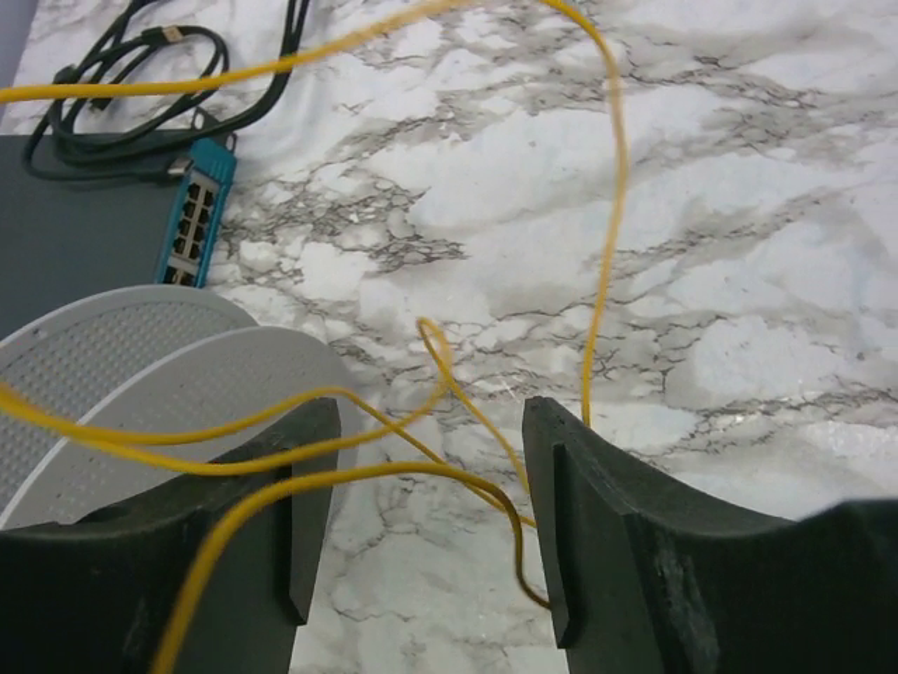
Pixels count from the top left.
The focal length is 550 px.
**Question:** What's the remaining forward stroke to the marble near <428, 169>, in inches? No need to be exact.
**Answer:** 10 in

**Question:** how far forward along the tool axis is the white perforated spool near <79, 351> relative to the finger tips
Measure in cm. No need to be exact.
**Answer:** 6 cm

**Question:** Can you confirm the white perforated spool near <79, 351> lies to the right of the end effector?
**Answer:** No

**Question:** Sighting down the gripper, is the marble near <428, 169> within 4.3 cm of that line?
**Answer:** No

